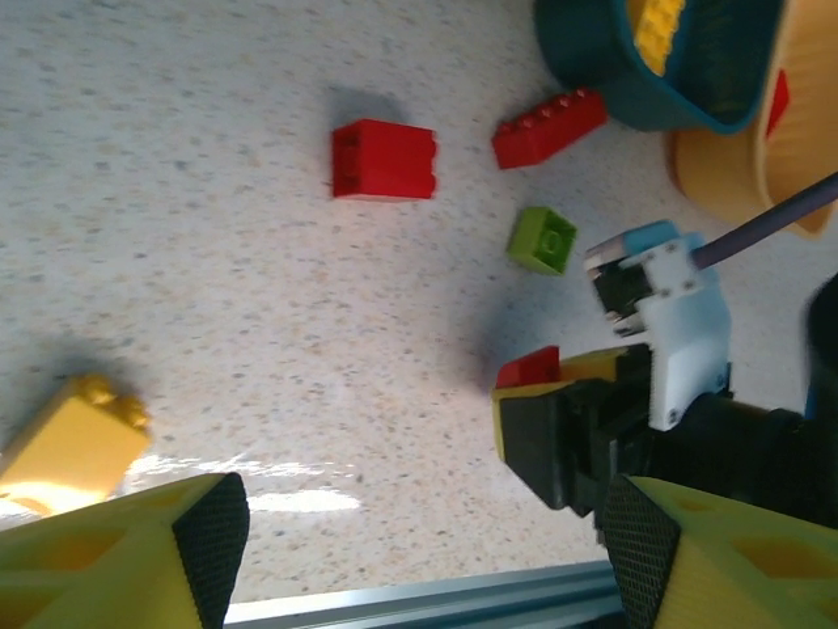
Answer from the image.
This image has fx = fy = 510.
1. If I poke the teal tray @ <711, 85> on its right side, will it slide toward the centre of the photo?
yes
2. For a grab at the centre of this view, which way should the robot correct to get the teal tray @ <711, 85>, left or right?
right
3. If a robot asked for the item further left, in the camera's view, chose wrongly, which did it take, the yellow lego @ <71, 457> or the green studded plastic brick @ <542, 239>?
the green studded plastic brick
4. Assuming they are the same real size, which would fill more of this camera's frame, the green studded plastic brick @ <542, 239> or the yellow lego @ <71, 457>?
the yellow lego
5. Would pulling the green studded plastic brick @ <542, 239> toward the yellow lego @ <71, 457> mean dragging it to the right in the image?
no
